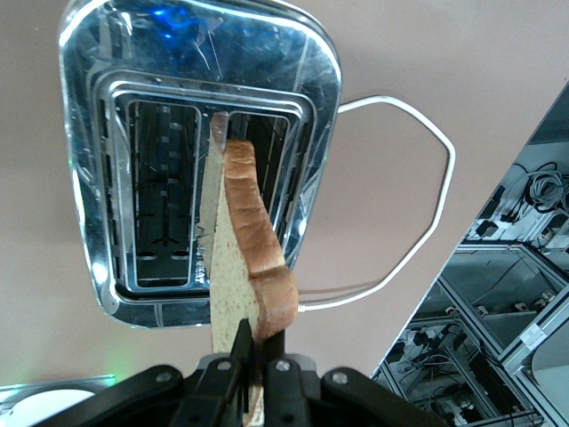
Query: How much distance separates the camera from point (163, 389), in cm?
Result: Its depth is about 10.4 cm.
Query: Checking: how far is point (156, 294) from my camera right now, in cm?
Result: It's 26.0 cm away.
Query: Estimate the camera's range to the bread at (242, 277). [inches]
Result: Depth: 5.8 in.
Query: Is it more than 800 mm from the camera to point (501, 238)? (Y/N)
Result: Y
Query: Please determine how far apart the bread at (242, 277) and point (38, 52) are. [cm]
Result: Close to 30.4 cm.
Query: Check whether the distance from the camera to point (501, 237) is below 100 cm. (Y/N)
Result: N
